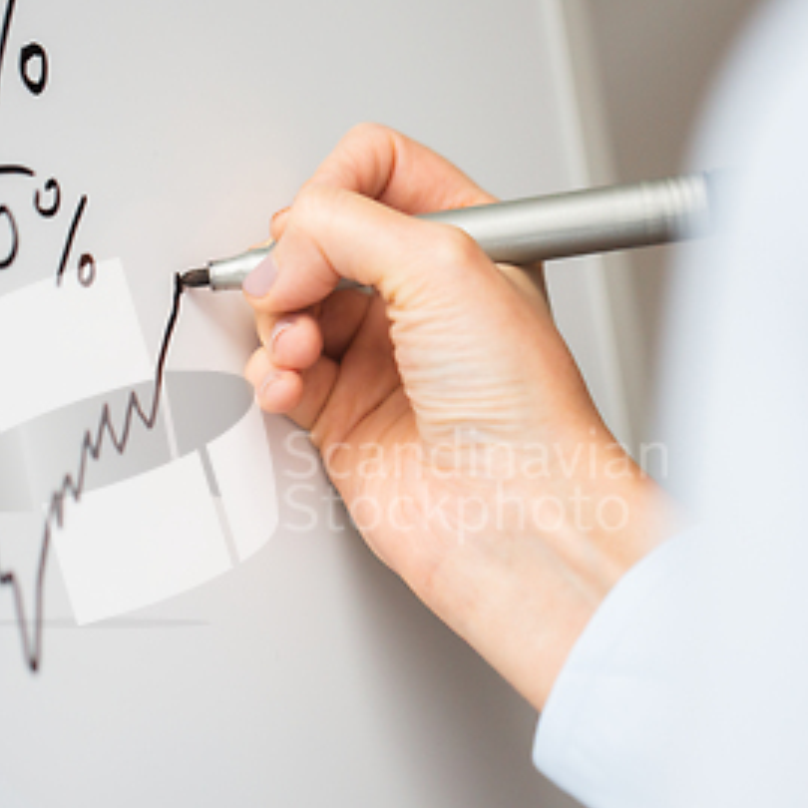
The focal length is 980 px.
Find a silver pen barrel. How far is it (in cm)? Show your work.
Position in the image: (555, 222)
Endpoints: (207, 270), (710, 204)
Apparent size = √((710 − 207)² + (270 − 204)²) = 507 px
True size ≈ 11.2 cm
Depth = focal length × true size / apparent size = 980 × 11.2 / 507 = 21.6 cm
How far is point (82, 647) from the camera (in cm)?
18.1
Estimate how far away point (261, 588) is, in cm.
21.1
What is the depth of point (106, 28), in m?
0.200
